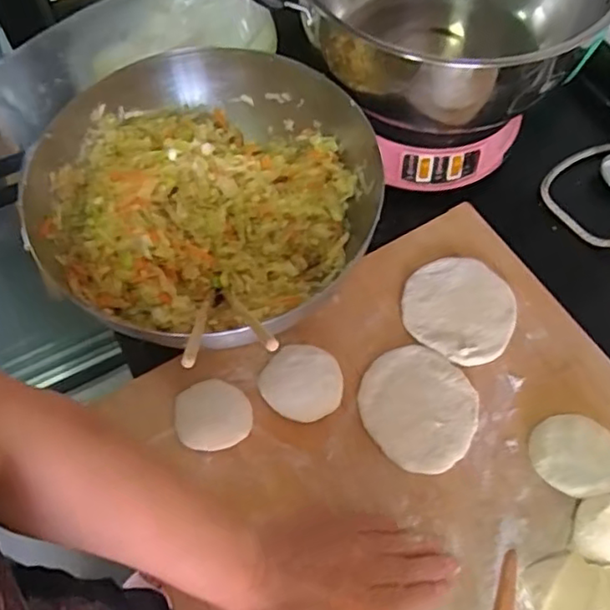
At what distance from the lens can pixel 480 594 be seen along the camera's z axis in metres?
0.43

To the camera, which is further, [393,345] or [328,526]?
[393,345]

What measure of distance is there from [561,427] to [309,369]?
0.661 feet

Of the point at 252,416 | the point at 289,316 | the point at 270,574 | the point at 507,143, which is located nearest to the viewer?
the point at 270,574

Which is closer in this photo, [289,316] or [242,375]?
[289,316]

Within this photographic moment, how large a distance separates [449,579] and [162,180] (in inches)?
14.98

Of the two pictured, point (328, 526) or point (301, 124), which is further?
point (301, 124)

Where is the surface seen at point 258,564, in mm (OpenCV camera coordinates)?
(-29, 161, 379)

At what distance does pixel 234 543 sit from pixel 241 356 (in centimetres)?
17.7

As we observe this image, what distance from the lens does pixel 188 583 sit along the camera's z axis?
0.36 meters

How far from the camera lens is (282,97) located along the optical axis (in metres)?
0.56

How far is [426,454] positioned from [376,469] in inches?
1.60

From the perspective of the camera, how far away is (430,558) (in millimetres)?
431

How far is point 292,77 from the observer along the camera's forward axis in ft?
1.78

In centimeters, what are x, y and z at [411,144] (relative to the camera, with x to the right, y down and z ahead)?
(9.8, -14.8, 55.9)

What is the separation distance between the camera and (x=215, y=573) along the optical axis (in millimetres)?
366

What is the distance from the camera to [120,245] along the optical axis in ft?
1.65

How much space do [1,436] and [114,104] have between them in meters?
0.35

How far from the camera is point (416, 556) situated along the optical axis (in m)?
0.43

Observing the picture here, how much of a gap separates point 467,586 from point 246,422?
20.1cm

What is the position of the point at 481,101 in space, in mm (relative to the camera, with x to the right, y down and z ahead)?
(143, -165, 494)

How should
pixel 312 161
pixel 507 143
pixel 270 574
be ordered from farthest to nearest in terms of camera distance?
pixel 507 143
pixel 312 161
pixel 270 574

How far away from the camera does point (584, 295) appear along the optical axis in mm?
830
